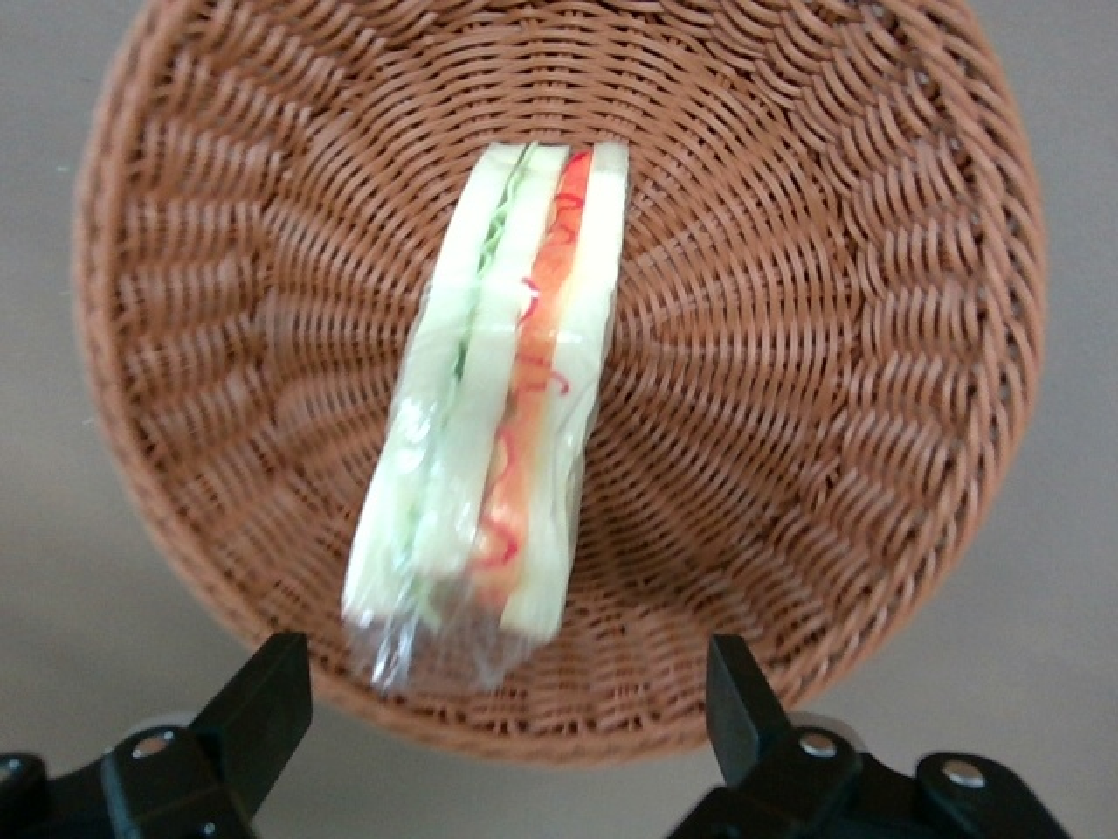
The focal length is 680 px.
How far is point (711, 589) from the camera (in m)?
0.252
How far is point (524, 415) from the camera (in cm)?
17.3
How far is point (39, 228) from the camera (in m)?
0.259
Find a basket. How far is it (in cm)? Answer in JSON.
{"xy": [837, 350], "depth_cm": 23.4}
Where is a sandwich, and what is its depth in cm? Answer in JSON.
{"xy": [507, 401], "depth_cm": 17.3}
